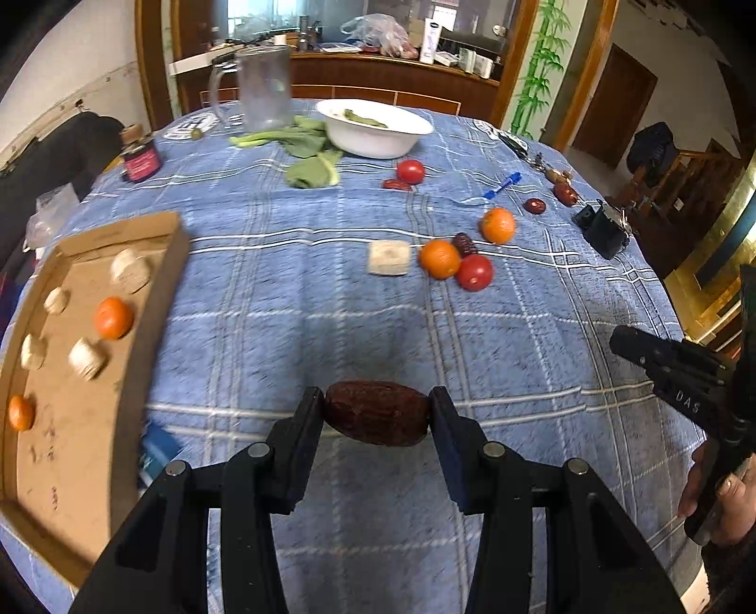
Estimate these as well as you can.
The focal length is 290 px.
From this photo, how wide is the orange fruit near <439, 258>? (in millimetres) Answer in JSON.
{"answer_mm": 32}
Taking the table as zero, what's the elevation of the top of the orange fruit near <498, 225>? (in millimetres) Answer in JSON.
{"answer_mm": 29}
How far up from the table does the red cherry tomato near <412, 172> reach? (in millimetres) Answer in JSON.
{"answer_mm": 22}
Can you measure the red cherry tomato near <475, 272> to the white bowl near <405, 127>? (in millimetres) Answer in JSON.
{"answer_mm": 263}
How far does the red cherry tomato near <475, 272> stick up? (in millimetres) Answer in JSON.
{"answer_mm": 22}
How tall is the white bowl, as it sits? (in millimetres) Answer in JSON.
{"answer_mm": 53}
